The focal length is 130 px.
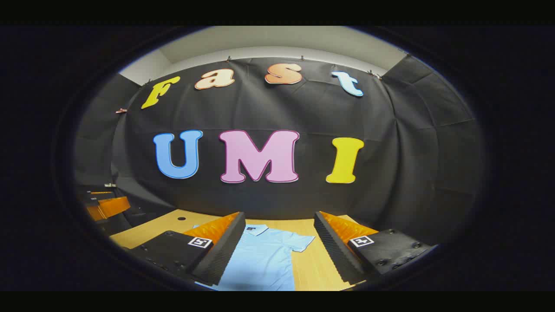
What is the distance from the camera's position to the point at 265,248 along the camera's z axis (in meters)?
0.449

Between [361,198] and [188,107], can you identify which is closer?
[188,107]

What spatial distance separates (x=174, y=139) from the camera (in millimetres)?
518

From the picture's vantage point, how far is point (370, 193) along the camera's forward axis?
65.5 cm

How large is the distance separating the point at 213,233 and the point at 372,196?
893 millimetres

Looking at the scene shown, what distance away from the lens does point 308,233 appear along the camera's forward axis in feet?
1.964

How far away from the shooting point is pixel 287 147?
22.95 inches

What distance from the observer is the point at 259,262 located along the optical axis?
1.146 ft

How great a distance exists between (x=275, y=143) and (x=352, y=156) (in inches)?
16.27

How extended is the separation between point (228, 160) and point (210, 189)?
0.716 feet

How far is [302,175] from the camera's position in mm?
634

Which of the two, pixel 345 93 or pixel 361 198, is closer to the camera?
pixel 345 93

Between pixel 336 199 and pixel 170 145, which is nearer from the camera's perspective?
pixel 170 145

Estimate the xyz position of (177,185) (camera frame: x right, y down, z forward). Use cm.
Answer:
(-60.1, 13.1, 59.9)

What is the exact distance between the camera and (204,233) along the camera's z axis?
8.1 centimetres

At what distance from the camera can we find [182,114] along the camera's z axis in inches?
19.42

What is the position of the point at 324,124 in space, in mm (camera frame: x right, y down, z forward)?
(221, -223, 558)

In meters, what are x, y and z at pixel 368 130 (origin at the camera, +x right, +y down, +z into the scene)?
(0.512, -0.231, 0.568)

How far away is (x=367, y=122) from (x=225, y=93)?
2.486ft

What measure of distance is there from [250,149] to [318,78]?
1.787 ft

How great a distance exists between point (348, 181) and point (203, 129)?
0.831 metres
